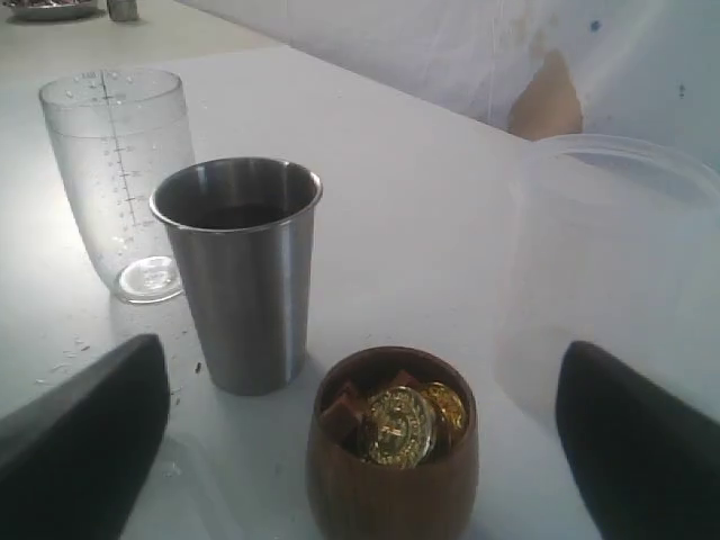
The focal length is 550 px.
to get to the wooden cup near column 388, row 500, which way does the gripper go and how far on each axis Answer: right by 10 millimetres, down by 83 millimetres and forward by 56 millimetres
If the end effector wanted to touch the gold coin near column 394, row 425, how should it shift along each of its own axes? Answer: right by 13 millimetres, down by 66 millimetres and forward by 76 millimetres
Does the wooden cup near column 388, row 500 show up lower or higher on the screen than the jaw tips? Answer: lower
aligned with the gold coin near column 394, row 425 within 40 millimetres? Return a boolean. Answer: false
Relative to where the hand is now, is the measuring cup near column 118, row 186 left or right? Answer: left
